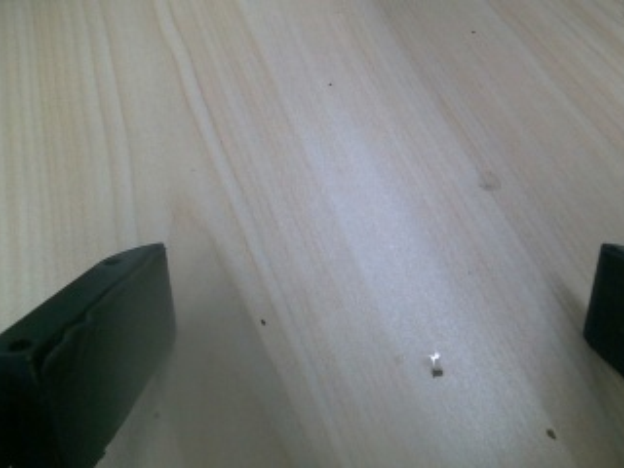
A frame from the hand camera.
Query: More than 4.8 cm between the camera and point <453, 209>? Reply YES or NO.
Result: YES
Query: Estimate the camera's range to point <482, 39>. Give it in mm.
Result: About 136 mm
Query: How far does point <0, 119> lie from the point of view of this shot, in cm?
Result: About 13.2 cm
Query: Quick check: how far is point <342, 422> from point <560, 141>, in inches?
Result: About 3.8 in
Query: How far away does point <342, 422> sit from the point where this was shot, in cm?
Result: About 8.8 cm
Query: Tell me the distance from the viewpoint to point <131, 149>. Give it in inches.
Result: About 4.9 in
